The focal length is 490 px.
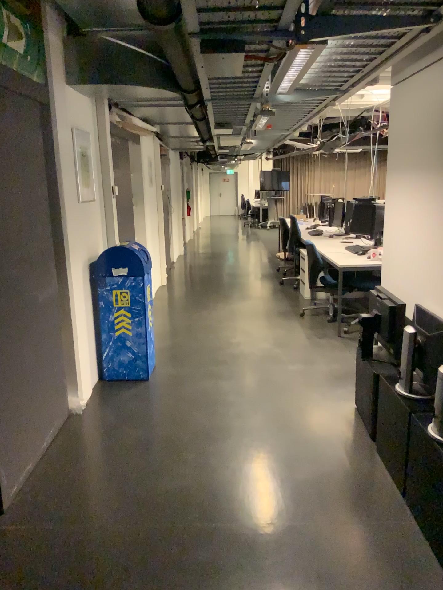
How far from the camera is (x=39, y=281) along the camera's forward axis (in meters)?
2.83

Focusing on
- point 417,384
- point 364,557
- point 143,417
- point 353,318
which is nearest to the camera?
point 364,557

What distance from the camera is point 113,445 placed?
2.93 metres

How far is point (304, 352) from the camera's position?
14.5 ft

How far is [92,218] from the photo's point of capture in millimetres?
3887

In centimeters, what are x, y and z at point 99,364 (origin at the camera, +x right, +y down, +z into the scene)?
(-96, 60, 388)

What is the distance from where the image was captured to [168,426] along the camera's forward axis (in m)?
3.15

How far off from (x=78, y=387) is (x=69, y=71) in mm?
2173

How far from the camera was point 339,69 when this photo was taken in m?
2.80

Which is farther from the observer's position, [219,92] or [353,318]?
[353,318]

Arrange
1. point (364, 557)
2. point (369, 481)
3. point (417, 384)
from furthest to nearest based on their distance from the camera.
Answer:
point (369, 481), point (417, 384), point (364, 557)

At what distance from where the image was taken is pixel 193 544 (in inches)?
83.0

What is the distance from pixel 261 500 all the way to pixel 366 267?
295cm

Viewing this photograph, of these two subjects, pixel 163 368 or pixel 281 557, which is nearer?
pixel 281 557

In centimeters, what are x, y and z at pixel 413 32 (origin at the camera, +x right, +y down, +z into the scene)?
(83, -110, 210)

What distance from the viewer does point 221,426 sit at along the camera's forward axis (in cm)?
313

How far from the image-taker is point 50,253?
3.04 metres

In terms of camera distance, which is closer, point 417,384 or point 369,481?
point 417,384

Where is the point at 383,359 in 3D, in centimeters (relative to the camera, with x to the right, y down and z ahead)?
(92, 40, 279)

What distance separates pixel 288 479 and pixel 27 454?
137 cm

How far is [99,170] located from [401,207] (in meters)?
2.37

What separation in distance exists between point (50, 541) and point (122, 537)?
1.01 ft

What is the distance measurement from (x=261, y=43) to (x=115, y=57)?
1.68 meters
